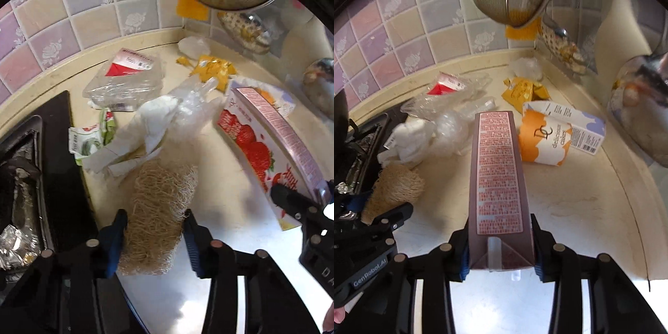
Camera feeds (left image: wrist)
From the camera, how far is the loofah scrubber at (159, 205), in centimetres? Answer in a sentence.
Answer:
The loofah scrubber at (159, 205) is at a depth of 10 centimetres.
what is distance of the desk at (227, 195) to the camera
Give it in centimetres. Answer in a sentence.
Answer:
The distance from the camera to the desk at (227, 195) is 15 centimetres.
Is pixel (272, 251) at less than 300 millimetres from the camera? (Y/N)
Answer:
Y
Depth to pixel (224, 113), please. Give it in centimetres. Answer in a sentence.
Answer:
Pixel (224, 113) has a depth from the camera of 15 centimetres.
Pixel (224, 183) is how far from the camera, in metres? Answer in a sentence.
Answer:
Seen from the camera, pixel (224, 183) lies at a depth of 0.16 metres.
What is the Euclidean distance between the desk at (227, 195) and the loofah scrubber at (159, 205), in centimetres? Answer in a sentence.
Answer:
The Euclidean distance from the desk at (227, 195) to the loofah scrubber at (159, 205) measures 9 centimetres.
